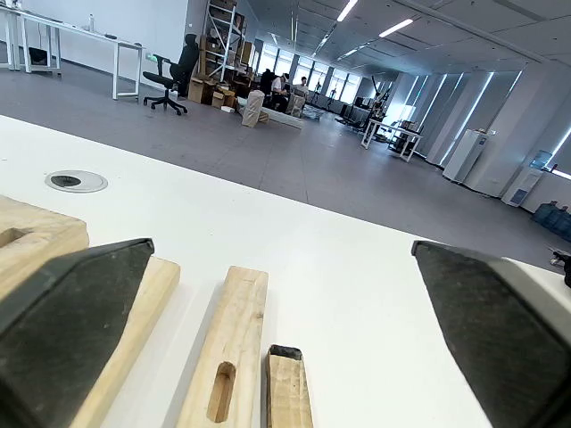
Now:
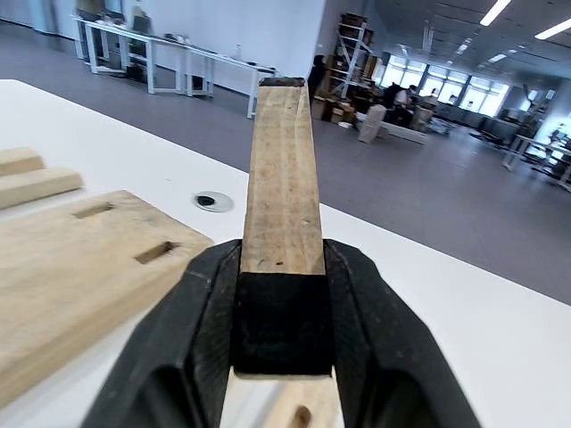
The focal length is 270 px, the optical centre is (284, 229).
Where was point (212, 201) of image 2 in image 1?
[76, 181]
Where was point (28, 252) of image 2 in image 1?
out of view
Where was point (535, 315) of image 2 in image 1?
[400, 248]
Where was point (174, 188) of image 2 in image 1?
[16, 168]
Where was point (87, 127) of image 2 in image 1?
out of view
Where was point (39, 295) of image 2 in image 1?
out of view
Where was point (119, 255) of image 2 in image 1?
out of view
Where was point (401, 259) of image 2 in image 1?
[297, 220]
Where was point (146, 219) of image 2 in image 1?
out of view
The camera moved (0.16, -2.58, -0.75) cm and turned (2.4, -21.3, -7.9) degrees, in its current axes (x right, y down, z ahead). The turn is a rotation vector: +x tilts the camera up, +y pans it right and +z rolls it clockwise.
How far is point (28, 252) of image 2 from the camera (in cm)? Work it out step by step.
In image 1: out of view, so can't triangulate
Estimated depth: about 21.1 cm
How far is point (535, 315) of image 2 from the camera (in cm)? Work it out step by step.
In image 1: (400, 248)
Lens distortion: small
Corrected for the turn = (400, 248) rotated by (-2.4, 21.3, 7.9) degrees = (544, 295)
Disparity in y = 295 - 315 = -20 px
Pixels from centre = 295 - 229 = 66 px
Depth = (focal length * move down - pixels from centre * move ahead) / disparity = (270 * (-2.58) - 66 * (-0.75)) / (-20) = (-696.6 - (-49.5)) / (-20) = -647.1 / (-20) = 32.4 cm
